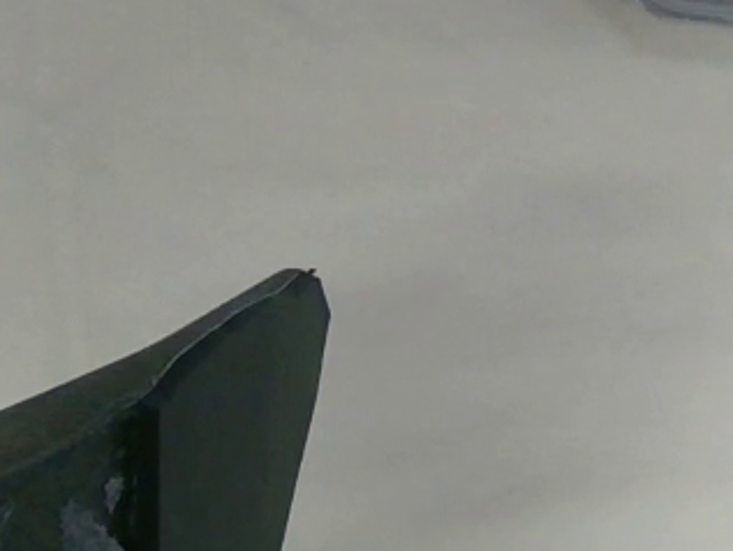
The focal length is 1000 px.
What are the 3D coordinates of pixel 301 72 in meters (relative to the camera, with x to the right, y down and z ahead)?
(-0.019, -0.062, 0.310)

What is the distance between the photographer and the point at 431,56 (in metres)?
0.318

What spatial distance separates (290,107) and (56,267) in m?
0.081

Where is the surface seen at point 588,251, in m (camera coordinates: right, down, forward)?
(0.080, -0.008, 0.356)

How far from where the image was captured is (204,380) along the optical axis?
109 mm

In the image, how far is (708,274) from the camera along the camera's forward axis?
37.2 cm

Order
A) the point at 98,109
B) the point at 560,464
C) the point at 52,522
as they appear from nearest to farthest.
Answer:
the point at 52,522 → the point at 98,109 → the point at 560,464

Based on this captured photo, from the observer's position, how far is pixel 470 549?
0.388m

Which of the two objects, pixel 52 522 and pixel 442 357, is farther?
pixel 442 357

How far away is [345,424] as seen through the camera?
357mm

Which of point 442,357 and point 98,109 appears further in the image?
point 442,357

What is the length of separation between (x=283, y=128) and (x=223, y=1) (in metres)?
0.042

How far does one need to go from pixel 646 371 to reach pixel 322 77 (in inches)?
6.72

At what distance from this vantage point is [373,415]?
358 mm

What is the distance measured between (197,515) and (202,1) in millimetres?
216

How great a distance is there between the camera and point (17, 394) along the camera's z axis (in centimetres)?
32.6

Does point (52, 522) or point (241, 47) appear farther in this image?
point (241, 47)

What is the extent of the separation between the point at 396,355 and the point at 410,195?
0.057 metres

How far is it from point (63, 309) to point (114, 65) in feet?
0.242

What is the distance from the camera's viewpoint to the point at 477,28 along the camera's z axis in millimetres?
318

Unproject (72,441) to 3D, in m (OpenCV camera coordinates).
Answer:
(-0.023, 0.013, 0.091)

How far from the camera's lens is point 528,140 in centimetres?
33.5

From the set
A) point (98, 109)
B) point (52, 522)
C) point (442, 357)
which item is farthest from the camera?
point (442, 357)
